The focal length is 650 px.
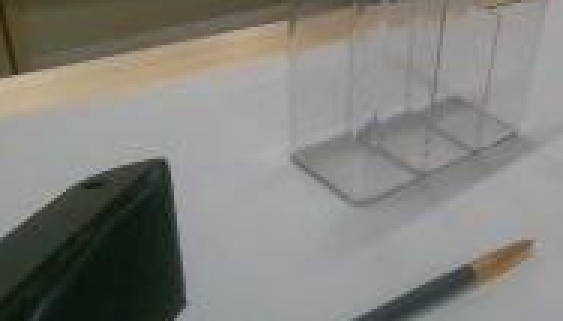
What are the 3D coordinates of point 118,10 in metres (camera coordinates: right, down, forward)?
(-0.358, -0.341, 1.563)

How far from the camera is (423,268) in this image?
267 millimetres

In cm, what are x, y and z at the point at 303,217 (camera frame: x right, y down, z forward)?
(1.1, 2.6, 29.8)

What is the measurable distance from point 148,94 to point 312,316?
8.00 inches

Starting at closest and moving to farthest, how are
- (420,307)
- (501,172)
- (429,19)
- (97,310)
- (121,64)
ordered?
(97,310) < (420,307) < (429,19) < (501,172) < (121,64)

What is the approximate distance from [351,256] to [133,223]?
0.649ft

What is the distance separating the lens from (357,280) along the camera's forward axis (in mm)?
263

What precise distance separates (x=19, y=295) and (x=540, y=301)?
224 mm

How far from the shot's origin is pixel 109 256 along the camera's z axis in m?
0.080

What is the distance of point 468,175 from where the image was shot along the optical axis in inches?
12.84

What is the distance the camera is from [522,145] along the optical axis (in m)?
0.351

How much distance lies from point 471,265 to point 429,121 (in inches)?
3.05

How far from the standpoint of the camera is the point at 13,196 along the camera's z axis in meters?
0.315

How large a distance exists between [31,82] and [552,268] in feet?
1.174

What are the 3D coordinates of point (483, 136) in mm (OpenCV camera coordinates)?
(108, -13, 337)

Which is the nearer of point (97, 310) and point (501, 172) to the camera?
point (97, 310)

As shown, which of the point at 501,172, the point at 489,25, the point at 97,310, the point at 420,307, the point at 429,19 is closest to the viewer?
the point at 97,310

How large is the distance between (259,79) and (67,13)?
47.36 inches

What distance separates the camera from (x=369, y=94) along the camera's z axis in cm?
27.4

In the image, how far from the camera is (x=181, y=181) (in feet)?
1.065

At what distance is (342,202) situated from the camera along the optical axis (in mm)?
308

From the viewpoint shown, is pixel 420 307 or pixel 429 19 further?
pixel 429 19
